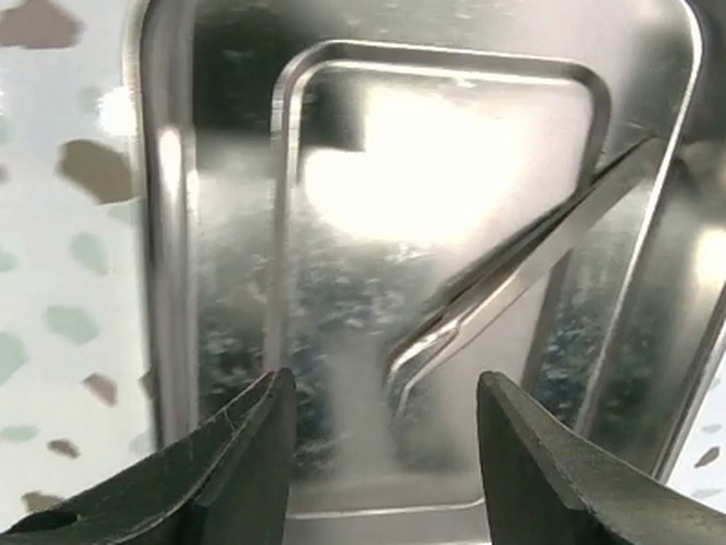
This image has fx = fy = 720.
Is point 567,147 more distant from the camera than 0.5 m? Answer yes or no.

No.

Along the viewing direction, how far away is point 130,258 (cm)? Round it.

21 cm, roughly.

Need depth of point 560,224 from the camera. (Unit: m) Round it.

0.22 m.

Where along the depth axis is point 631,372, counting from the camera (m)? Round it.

About 0.25 m from the camera.

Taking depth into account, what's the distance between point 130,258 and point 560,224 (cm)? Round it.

It comes to 13 cm.

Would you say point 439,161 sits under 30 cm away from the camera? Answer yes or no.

Yes.

